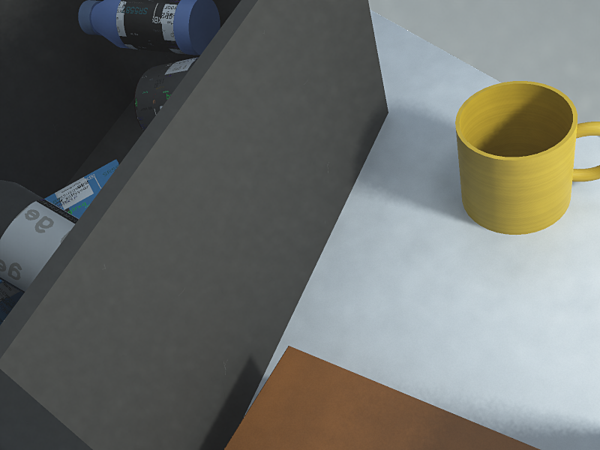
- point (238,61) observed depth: 400 millimetres.
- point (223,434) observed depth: 458 millimetres.
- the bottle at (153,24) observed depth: 568 millimetres.
